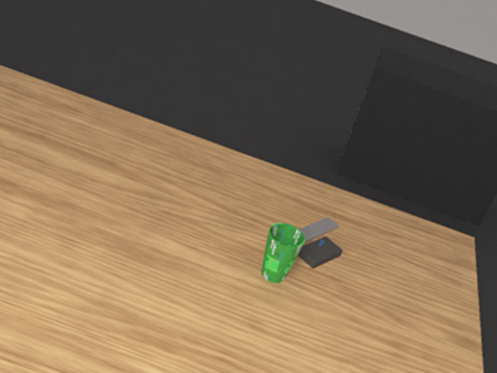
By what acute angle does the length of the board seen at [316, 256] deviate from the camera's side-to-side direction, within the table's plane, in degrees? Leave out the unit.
41
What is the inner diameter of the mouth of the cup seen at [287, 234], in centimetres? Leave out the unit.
4
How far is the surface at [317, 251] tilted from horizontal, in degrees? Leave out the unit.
0
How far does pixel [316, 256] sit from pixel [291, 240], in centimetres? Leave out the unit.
6
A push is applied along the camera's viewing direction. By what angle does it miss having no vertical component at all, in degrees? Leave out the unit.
32
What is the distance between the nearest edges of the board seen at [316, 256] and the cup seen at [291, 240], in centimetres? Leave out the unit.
4
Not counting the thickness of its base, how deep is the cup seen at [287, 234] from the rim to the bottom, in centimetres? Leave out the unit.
6
